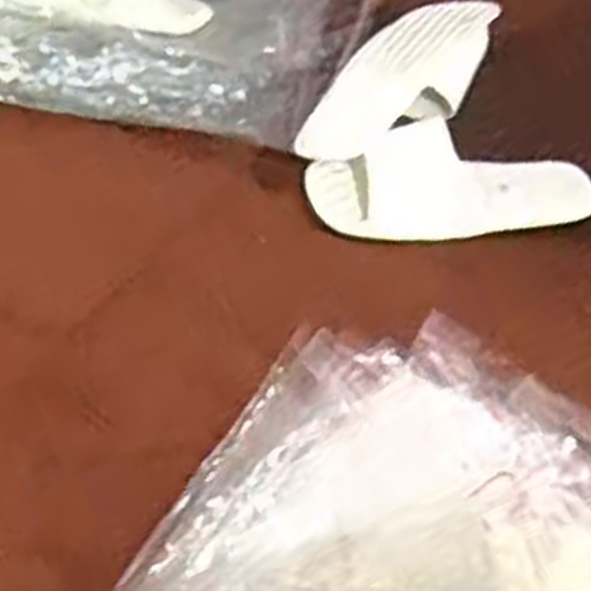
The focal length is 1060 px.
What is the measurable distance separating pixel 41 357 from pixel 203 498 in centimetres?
20.4

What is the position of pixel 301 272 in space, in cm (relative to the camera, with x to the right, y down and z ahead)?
(0.4, -1.7, 86.0)

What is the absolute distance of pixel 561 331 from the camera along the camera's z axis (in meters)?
0.877

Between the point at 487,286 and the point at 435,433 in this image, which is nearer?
the point at 435,433

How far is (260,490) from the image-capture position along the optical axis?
25.59 inches

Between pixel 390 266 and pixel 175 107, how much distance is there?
9.85 inches

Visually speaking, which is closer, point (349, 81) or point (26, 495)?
point (26, 495)

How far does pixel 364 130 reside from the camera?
0.923 metres

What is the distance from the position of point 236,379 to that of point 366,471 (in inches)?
6.82

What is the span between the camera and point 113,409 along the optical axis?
0.754m

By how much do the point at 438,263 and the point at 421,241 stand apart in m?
0.023

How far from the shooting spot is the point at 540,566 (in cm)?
62.3

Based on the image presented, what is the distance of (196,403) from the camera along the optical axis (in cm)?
76.9

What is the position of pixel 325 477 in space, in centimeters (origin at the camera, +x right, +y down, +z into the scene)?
(1.9, 11.1, 65.0)

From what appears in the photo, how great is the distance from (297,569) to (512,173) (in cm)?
46.8

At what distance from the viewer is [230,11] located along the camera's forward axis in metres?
1.099

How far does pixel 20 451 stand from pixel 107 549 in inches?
3.88

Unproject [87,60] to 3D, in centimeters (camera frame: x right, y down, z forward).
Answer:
(-19.1, -21.3, 99.5)

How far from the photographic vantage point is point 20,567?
0.653 meters

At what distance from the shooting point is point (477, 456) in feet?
2.145

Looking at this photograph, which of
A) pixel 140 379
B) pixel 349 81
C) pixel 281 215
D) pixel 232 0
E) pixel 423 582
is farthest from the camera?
pixel 232 0

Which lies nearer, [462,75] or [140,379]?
[140,379]

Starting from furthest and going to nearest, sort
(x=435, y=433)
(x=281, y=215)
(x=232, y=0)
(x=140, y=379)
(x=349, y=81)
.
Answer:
(x=232, y=0) → (x=349, y=81) → (x=281, y=215) → (x=140, y=379) → (x=435, y=433)
